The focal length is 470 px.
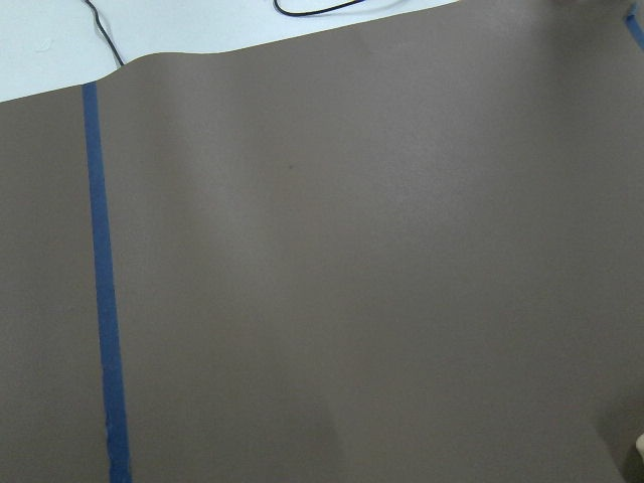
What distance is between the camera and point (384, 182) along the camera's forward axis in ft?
0.956

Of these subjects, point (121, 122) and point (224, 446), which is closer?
point (224, 446)

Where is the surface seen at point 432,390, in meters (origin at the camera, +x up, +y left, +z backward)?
(-0.073, -0.054, -0.232)

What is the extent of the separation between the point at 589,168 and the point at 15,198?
359 millimetres

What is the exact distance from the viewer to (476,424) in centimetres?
22.5

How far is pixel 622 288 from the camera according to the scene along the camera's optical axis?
25.5 centimetres

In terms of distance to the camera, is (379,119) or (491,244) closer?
(491,244)

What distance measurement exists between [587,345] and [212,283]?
0.201 metres

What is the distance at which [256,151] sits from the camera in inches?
12.00

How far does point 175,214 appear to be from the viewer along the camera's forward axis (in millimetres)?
283

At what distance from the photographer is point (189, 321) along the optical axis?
252 mm

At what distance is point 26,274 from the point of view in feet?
0.875

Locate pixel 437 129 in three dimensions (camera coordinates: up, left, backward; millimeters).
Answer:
(76, -76, -310)

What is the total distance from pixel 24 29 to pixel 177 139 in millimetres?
371

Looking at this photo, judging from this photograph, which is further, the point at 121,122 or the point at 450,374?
the point at 121,122

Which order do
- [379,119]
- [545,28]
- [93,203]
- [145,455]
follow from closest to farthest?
1. [145,455]
2. [93,203]
3. [379,119]
4. [545,28]

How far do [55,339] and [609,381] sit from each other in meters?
0.285

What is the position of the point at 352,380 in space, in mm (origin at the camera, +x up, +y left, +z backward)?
(-69, -15, -235)

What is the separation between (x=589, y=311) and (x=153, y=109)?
29.9cm

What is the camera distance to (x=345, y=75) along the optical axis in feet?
1.099

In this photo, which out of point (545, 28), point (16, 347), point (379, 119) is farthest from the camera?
point (545, 28)

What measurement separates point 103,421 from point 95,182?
0.481ft

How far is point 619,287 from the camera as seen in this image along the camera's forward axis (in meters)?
0.255
